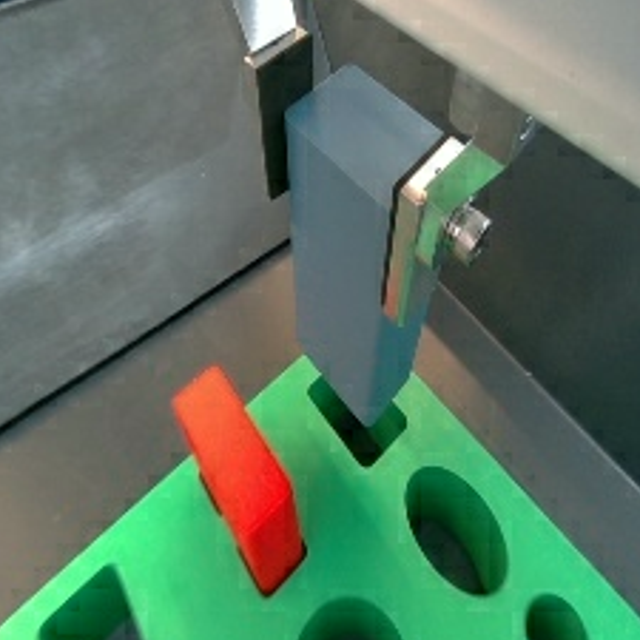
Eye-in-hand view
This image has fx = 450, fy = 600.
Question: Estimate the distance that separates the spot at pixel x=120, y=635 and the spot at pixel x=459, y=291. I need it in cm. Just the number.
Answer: 28.8

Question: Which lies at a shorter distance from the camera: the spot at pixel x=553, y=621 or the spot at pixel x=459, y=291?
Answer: spot at pixel x=553, y=621

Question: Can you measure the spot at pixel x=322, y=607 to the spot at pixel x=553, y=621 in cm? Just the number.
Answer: 11.0

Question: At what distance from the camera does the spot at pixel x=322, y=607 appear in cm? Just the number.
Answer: 20.4

